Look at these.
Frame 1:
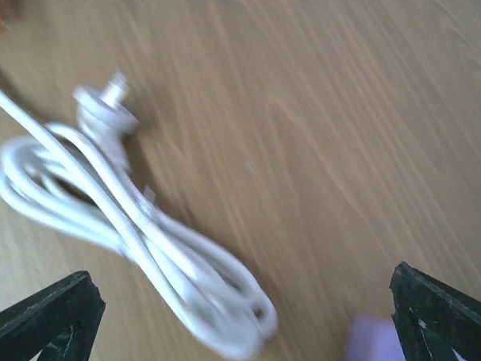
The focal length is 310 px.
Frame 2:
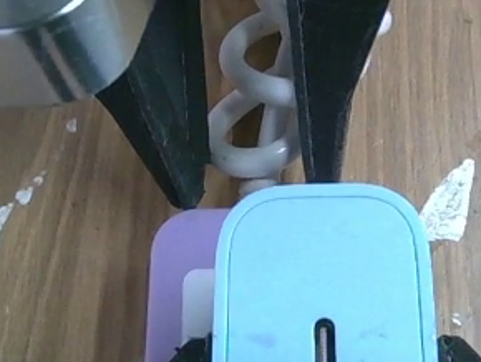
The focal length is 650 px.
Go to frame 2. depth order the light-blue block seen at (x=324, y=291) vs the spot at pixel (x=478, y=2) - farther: the spot at pixel (x=478, y=2)
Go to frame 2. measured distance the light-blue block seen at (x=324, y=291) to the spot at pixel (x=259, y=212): 13 millimetres
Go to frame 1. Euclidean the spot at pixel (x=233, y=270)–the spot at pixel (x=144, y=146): 97 millimetres
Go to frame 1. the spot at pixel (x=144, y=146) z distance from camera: 201 millimetres
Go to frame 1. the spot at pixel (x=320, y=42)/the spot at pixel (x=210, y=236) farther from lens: the spot at pixel (x=320, y=42)
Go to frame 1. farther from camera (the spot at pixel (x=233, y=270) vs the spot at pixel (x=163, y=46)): the spot at pixel (x=163, y=46)
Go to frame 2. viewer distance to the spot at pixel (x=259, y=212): 85 millimetres
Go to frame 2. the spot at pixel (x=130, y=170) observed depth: 188 millimetres
